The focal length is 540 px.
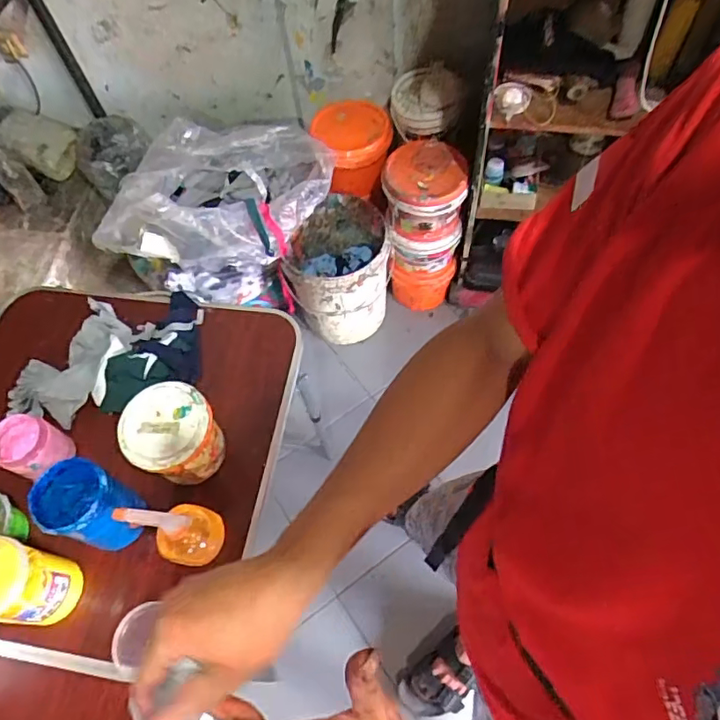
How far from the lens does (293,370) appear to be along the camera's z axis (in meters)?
0.976

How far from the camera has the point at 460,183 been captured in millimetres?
1360

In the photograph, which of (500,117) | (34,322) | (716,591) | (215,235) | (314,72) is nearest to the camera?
(716,591)

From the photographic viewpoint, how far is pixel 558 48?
125.9 cm

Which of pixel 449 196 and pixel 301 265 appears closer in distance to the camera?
pixel 449 196

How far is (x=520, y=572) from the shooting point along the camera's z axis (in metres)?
0.400

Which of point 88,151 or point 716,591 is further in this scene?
point 88,151

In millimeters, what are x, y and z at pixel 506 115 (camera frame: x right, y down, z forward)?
(317, -528, 1171)

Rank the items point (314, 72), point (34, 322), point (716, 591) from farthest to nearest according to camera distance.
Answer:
point (314, 72), point (34, 322), point (716, 591)

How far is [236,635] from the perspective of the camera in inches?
14.05

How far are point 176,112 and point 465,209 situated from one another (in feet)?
3.477

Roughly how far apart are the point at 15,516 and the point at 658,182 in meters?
0.886

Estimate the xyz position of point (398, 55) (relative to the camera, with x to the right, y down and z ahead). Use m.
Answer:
(0.101, -0.799, 1.422)

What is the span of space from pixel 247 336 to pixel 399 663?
0.891 metres

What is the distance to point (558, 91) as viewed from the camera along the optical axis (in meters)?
1.177

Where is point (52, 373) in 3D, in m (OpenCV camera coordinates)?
(-0.512, 0.023, 0.900)

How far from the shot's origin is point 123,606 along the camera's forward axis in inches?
32.72

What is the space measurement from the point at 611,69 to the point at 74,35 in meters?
1.476

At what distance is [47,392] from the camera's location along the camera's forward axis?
88.3cm

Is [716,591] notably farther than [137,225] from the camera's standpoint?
No

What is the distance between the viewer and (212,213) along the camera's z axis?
1.277 meters

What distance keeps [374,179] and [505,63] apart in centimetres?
44.6

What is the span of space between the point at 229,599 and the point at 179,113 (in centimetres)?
183.7
